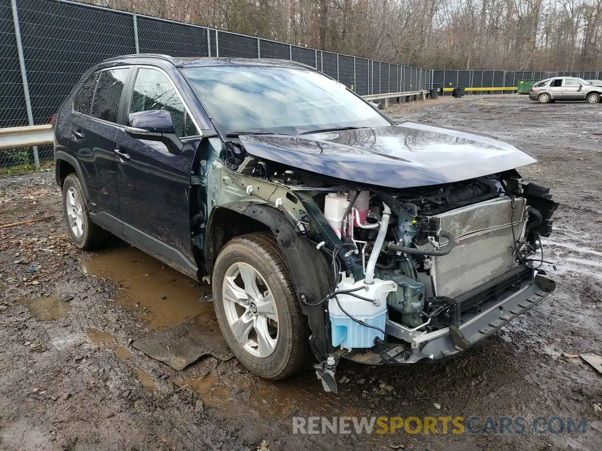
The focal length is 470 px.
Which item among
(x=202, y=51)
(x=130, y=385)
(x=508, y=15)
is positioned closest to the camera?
(x=130, y=385)

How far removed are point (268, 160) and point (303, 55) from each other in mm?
15722

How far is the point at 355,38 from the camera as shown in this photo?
35.8 metres

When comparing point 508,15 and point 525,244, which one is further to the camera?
point 508,15

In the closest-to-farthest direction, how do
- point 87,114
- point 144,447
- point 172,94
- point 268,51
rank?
point 144,447
point 172,94
point 87,114
point 268,51

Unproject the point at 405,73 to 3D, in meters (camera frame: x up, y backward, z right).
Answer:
(11.04, -34.09, 7.58)

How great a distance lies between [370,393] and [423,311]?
0.69 m

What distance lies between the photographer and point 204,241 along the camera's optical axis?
323 cm

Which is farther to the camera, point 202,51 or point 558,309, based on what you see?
point 202,51

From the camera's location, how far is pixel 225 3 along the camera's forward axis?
69.6 feet

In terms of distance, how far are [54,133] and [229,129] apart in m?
3.08

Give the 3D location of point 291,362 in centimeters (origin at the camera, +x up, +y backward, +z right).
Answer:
(-79, -269, -5)

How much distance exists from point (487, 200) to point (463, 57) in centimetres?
6071

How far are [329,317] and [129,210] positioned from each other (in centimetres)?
229

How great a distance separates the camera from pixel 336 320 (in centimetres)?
245

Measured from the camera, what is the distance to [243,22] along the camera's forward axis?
2244 cm

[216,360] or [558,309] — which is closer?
[216,360]

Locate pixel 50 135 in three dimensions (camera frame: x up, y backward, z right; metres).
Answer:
(1.62, -8.41, -4.48)

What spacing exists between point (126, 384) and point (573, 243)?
4822 mm

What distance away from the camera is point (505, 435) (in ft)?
8.23

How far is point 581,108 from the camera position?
25.8 metres

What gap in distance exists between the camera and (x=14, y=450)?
243cm

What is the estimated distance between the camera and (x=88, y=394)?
2875mm
